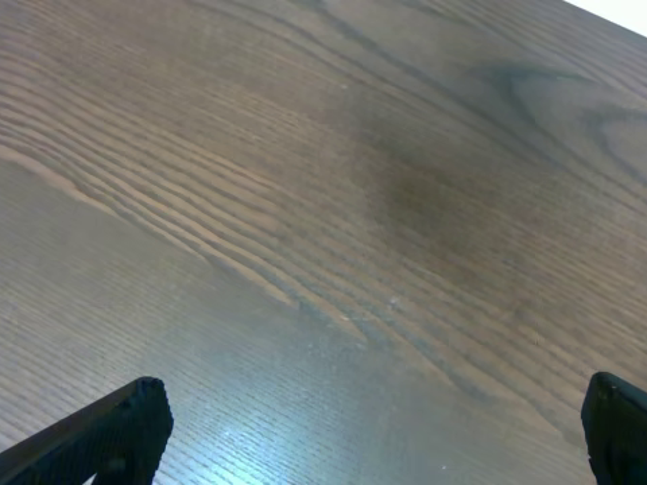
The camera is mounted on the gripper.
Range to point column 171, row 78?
385 mm.
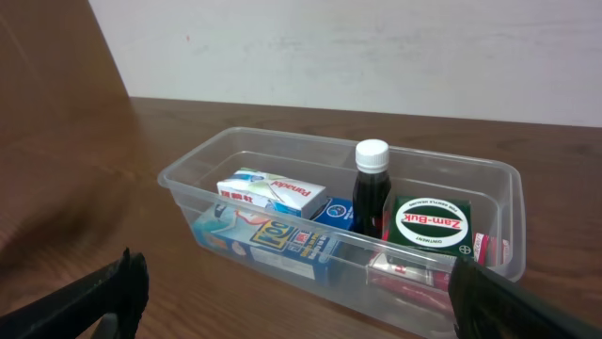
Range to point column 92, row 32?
877 mm.
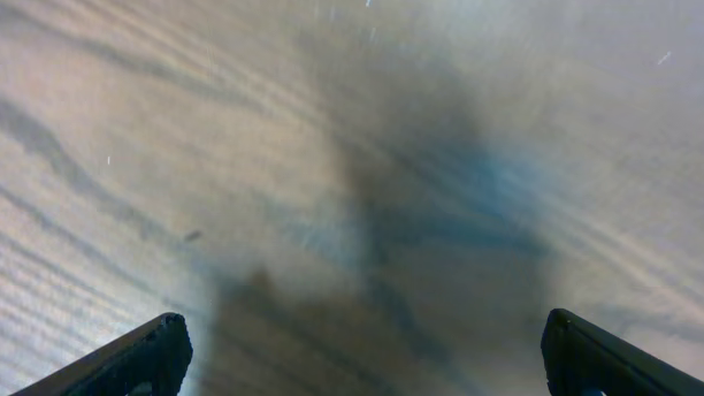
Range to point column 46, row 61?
166 mm.
